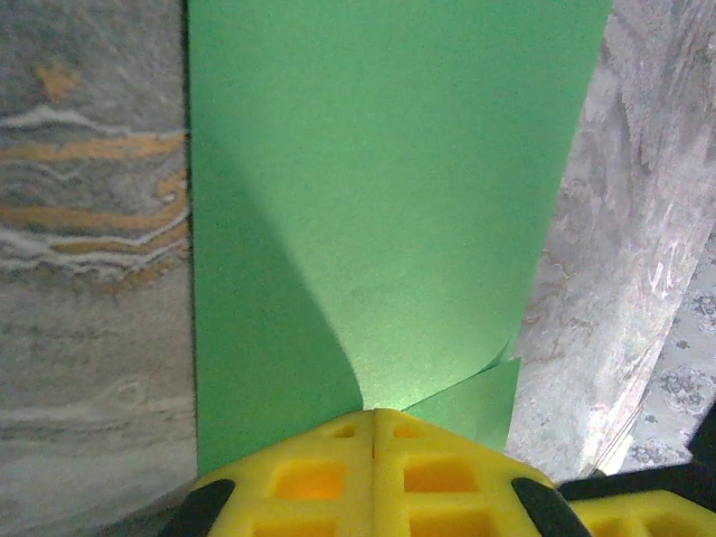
(1) In this image, is the marble table located at 90,280 over 1 inch away from the camera?
Solution: Yes
(2) how far past the point at 321,394 is the point at 505,232, depth-wise
Solution: Approximately 1.3 inches
(3) Could you check which is nearer to the camera, the point at 357,446 or the point at 56,205?
Solution: The point at 56,205
(4) Find the distance between the point at 497,175 and the camera.
Solution: Approximately 3.9 inches
